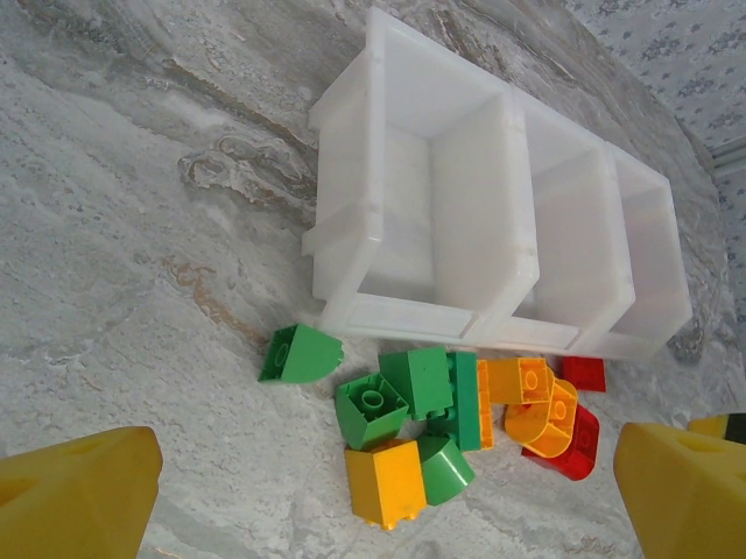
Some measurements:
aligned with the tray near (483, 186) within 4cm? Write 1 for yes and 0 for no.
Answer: 0
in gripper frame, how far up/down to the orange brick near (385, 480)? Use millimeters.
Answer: Down: 136mm
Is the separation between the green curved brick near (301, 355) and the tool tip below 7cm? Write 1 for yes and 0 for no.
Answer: 0
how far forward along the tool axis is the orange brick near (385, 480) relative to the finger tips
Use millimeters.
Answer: Around 110mm
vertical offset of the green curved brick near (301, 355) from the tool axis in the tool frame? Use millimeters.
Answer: Down: 67mm
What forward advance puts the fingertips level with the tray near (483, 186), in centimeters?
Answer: Around 24cm
